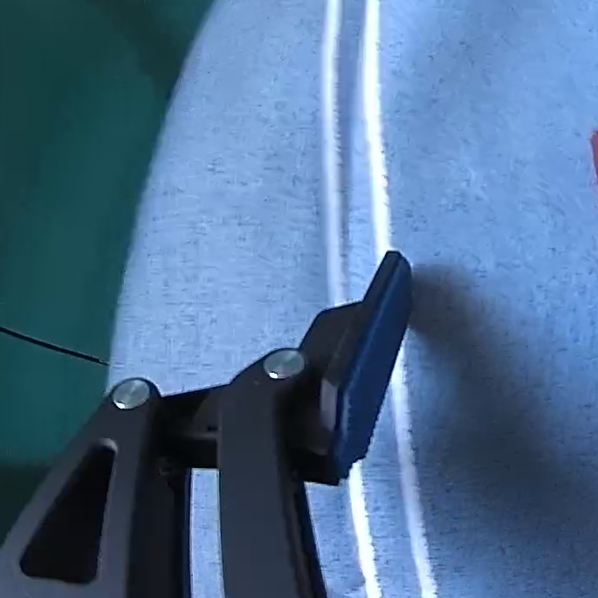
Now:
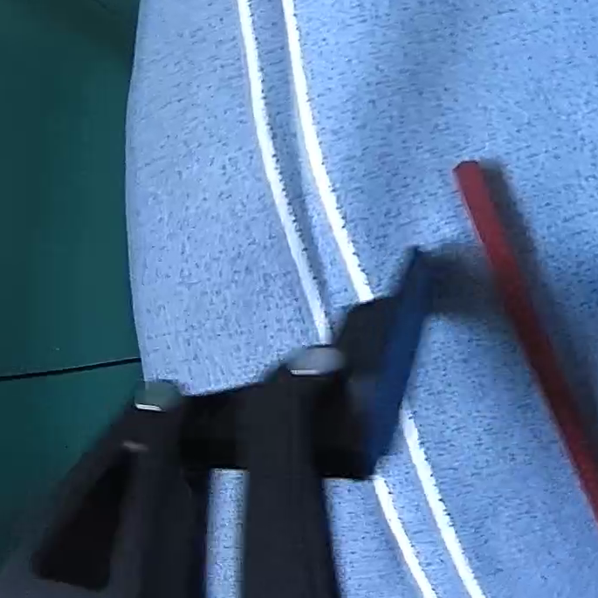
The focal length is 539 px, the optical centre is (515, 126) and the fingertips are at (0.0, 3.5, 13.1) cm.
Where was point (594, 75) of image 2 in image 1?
out of view
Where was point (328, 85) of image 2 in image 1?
[399, 40]
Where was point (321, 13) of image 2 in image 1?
out of view
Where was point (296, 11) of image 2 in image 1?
out of view
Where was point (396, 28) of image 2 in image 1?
[462, 9]
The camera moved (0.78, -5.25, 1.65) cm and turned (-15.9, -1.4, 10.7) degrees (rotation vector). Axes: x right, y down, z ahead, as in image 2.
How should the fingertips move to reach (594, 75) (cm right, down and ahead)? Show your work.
Same point in image 1: out of view, so can't triangulate
Estimated depth ≈ 13.9 cm
Right of the camera = (x − centre x) × depth ÷ focal length = (594 − 515) × 13.9 ÷ 539 = 2.0 cm
Down from the camera = (y − centre y) × depth ÷ focal length = (75 − 126) × 13.9 ÷ 539 = -1.3 cm
Offset = (right, down, depth) − fingertips = (2.0, -1.3, 13.9) − (0.0, 3.5, 13.1) = (2.0, -4.8, 0.8) cm
Between the fingers? no
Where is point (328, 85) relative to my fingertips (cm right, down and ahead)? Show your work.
Same point in image 1: (399, 40)
Lens distortion: small
Corrected for the turn = (399, 40) rotated by (15.9, 1.4, -10.7) degrees = (374, -98)
Shift in y = -98 − 85 = -183 px
Pixels from centre = -98 − 126 = -224 px
Depth = (focal length × move down − pixels from centre × move ahead) ÷ shift = (539 × (-5.25) − (-224) × 1.65) ÷ (-183) = (-2829.75 − (-369.6)) ÷ (-183) = -2460.15 ÷ (-183) = 13.4 cm
Right of the camera ≈ -4.8 cm
Down from the camera ≈ -1.1 cm
Offset = (right, down, depth) − fingertips = (-4.8, -1.1, 13.4) − (0.0, 3.5, 13.1) = (-4.8, -4.6, 0.3) cm
Between the fingers? no
